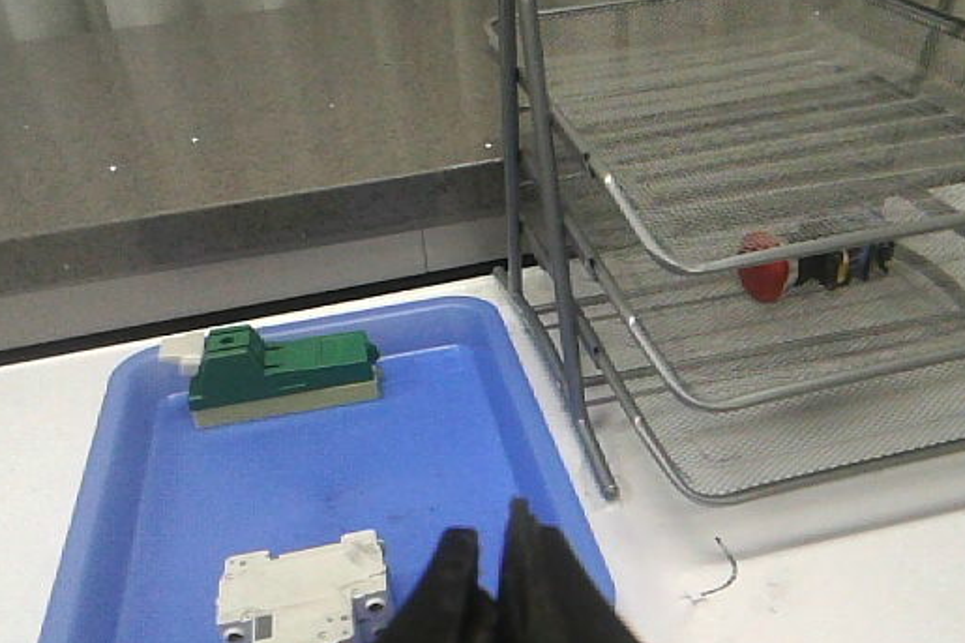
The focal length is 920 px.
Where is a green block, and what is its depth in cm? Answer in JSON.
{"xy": [252, 377], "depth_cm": 58.4}
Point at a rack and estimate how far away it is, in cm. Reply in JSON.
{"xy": [817, 115], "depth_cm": 55.0}
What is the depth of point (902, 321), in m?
0.619
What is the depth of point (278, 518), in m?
0.518
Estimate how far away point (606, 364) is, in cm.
49.9
